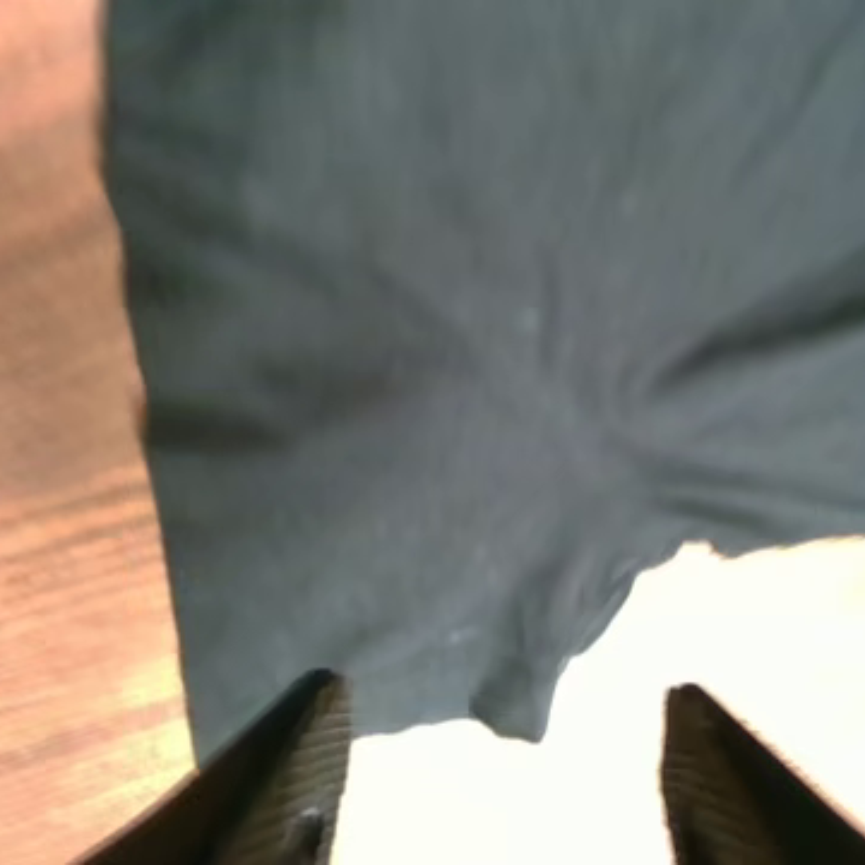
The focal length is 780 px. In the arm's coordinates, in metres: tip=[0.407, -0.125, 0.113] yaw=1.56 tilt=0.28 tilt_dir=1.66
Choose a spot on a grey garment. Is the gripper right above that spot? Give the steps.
Grey garment: at (621, 277)
Spot straight below the gripper: (377, 376)
Error right in the image ≈ 0.066 m
Error up in the image ≈ 0.023 m
Image right, in the arm's axes = (cos(yaw), sin(yaw)) = (cos(1.56), sin(1.56)) = (0.011, 1.000)
Image up, in the arm's axes = (-sin(yaw), cos(yaw)) = (-1.000, 0.011)
Move = error right × image right + error up × image up = 0.066 × (0.011, 1.000) + 0.023 × (-1.000, 0.011) = (-0.022, 0.066) m
Target = tip + move = (0.407, -0.125) + (-0.022, 0.066) = (0.385, -0.059) m
Distance to move = √((-0.022)² + 0.066²) = 0.070 m
Lined up (within 0.02 m)? 0.070 ≥ 0.02, so no
